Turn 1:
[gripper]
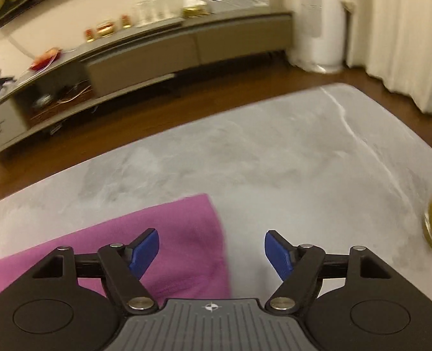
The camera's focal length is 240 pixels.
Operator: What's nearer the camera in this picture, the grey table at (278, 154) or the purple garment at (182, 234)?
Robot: The purple garment.
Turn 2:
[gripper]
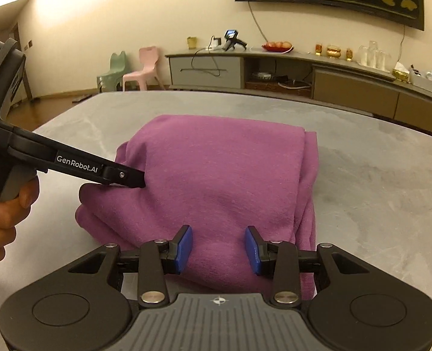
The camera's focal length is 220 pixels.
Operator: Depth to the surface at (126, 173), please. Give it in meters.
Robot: About 0.193m.
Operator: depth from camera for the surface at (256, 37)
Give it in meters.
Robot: About 1.488m.
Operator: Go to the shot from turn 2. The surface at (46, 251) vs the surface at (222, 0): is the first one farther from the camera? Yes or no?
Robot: No.
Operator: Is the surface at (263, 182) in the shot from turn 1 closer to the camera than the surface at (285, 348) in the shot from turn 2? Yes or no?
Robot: No.
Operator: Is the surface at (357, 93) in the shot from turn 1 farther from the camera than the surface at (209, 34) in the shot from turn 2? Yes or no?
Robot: No.
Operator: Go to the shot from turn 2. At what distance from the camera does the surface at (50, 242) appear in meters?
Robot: About 0.194m.
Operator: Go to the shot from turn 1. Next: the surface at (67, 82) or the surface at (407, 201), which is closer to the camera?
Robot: The surface at (407, 201).
